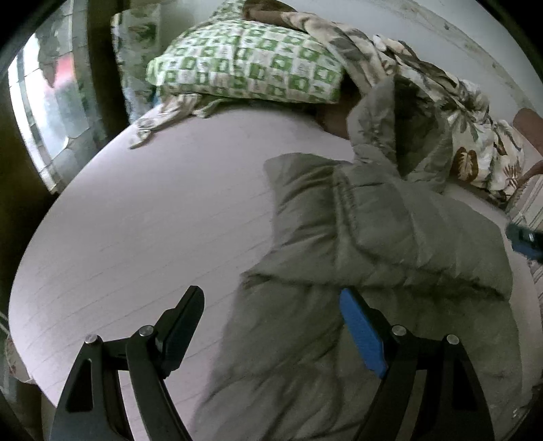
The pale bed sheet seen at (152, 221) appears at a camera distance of 256mm.
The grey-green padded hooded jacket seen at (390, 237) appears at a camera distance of 179mm.
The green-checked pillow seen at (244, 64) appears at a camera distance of 349mm.
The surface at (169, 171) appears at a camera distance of 320mm.
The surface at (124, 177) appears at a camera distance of 308mm.
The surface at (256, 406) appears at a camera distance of 116mm.
